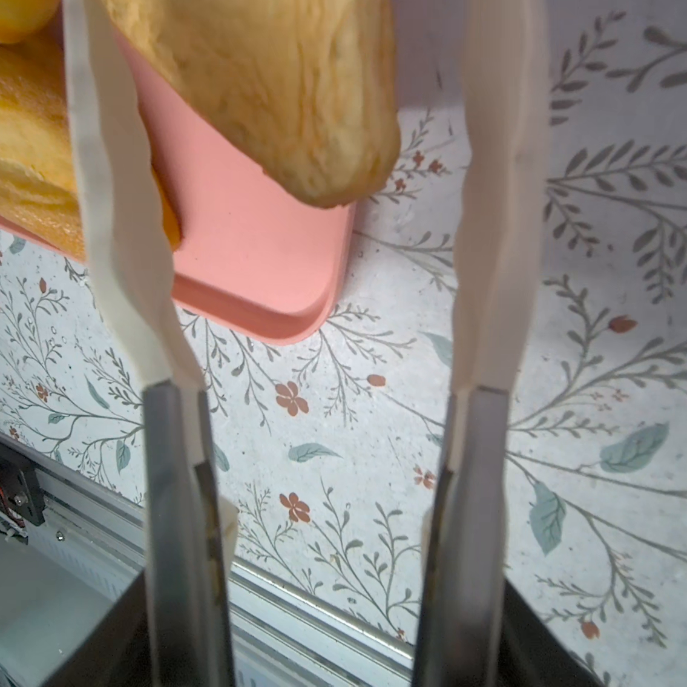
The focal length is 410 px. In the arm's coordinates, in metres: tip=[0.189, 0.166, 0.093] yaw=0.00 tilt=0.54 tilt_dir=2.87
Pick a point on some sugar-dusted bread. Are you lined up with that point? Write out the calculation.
Sugar-dusted bread: pixel (267, 42)
Going straight down, the gripper lands at: (420, 387)
Offset right in the image ~ -0.029 m
Offset up in the image ~ 0.104 m
Image right, in the arm's axes = (cos(yaw), sin(yaw)) = (cos(0.00), sin(0.00)) = (1.000, 0.000)
Image up, in the arm's axes = (-sin(yaw), cos(yaw)) = (0.000, 1.000)
Move = offset right * image right + offset up * image up = -0.029 * (1.000, 0.000) + 0.104 * (0.000, 1.000) = (-0.029, 0.104) m
New position = tip + move = (0.189, 0.166) + (-0.029, 0.104) = (0.160, 0.270) m
Distance to move = sqrt((-0.029)**2 + 0.104**2) = 0.108 m
Lined up (within 0.02 m)? 0.108 >= 0.02, so no
